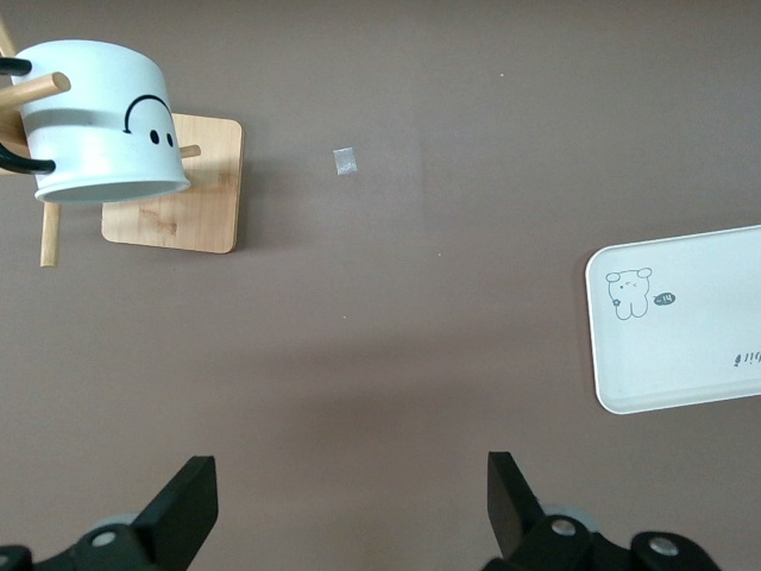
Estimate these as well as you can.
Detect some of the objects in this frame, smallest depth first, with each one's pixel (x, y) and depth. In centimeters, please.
white mug: [112, 137]; 27.8 cm
wooden mug rack: [203, 217]; 55.6 cm
clear tape piece: [345, 158]; 56.1 cm
white rectangular tray: [674, 321]; 58.7 cm

